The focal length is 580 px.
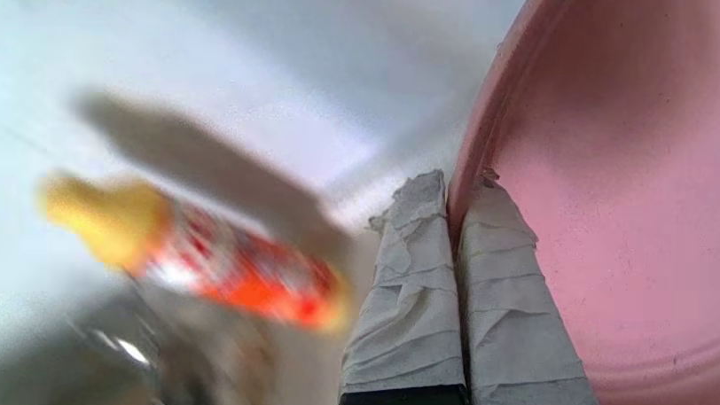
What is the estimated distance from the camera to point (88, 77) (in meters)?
0.378

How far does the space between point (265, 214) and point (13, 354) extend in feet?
1.047

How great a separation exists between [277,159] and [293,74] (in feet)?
0.263

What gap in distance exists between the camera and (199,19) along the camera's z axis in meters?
0.358

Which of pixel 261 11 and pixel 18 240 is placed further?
pixel 18 240

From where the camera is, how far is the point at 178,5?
0.349 m

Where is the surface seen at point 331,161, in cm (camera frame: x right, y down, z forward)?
(-2.2, -3.2, 46.3)

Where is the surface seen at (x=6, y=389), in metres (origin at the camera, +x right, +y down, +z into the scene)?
(-0.382, 0.203, 0.633)

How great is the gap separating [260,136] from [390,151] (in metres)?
0.102

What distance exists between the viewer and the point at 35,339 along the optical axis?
58.1 centimetres

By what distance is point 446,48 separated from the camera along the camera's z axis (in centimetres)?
39.7

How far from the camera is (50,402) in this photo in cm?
64.9

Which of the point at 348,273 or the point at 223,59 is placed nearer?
the point at 223,59

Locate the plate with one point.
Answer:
(706,186)

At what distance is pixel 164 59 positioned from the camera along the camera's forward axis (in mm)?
376

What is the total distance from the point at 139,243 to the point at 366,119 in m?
0.182

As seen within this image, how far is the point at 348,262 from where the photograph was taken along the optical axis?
0.498 metres
